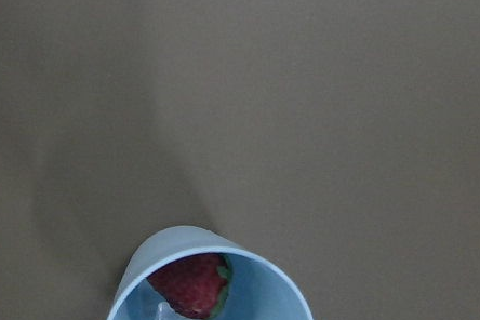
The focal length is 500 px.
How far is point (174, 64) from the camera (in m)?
0.26
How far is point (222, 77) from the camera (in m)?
0.26
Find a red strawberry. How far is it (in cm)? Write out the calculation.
Location: (194, 281)
Edge pixels: (167, 302), (230, 270)
Size in pixels = sqrt((230 - 167)**2 + (302 - 270)**2) = 71 px
Actual size ~ 3.1 cm
Distance = focal length * actual size / size in pixels = 500 * 3.1 / 71 = 21.8 cm
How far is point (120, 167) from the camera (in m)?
0.25
